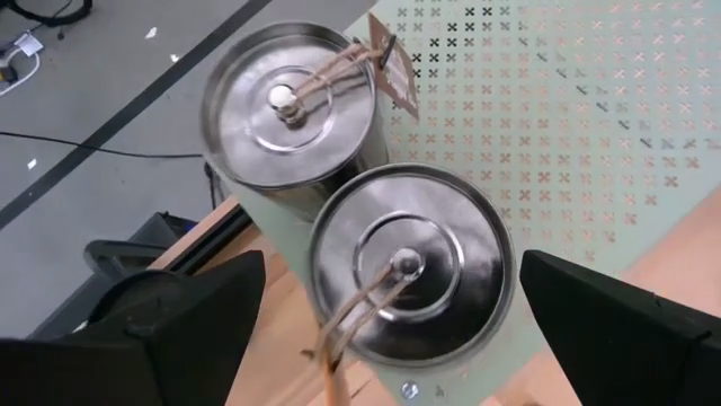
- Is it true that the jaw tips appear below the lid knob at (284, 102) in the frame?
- Yes.
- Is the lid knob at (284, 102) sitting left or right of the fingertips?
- Left.
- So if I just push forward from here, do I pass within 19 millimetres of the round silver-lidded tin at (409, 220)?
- Yes.
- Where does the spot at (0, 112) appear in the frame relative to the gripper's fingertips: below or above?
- Above.
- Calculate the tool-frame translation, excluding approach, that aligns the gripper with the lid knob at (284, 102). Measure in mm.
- Left: 42 millimetres, then up: 45 millimetres.
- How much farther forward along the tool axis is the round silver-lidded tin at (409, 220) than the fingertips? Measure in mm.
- 30 millimetres.
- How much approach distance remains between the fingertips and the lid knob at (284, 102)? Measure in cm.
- 6 centimetres.
